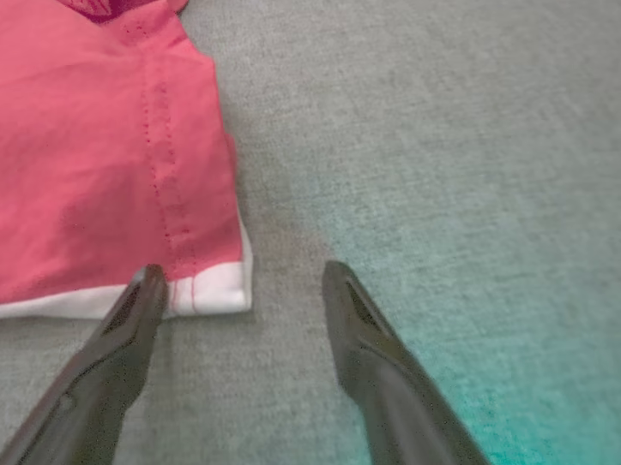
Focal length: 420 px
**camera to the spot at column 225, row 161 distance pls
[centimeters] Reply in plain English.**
Depth: 10.1 centimetres.

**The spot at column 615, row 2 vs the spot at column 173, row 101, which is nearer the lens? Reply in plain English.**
Looks like the spot at column 173, row 101.

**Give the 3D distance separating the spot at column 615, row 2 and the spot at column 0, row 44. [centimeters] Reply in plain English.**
20.9 centimetres or so.

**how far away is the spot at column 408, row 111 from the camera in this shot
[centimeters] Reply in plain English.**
About 13.1 centimetres.

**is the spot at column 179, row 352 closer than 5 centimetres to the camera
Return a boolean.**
false

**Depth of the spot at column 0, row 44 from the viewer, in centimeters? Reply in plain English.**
The camera is 12.3 centimetres from the spot at column 0, row 44.

